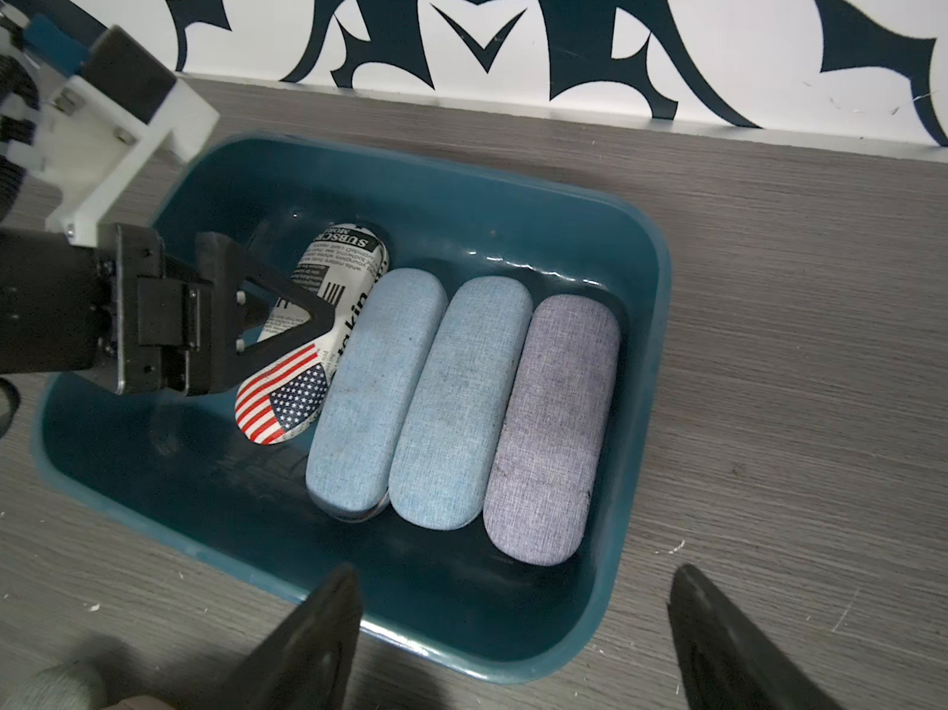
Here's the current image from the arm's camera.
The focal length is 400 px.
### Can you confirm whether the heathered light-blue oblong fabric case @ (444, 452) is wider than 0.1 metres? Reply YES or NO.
NO

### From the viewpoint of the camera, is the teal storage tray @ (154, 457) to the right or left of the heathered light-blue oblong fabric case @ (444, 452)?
Left

